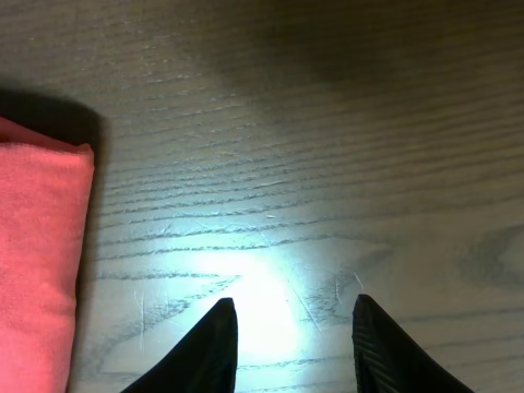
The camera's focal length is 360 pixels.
Q: left or right for the red fabric at 18,174
a) right
b) left
A: b) left
Q: As seen by the hand camera, should the hand move up or down to line up on the red fabric at 18,174?
a) down
b) up
A: b) up
Q: how far forward must the claw go to be level with the red fabric at 18,174
a) 3.9 centimeters
b) 7.1 centimeters
c) 2.2 centimeters
d) 1.2 centimeters
A: b) 7.1 centimeters
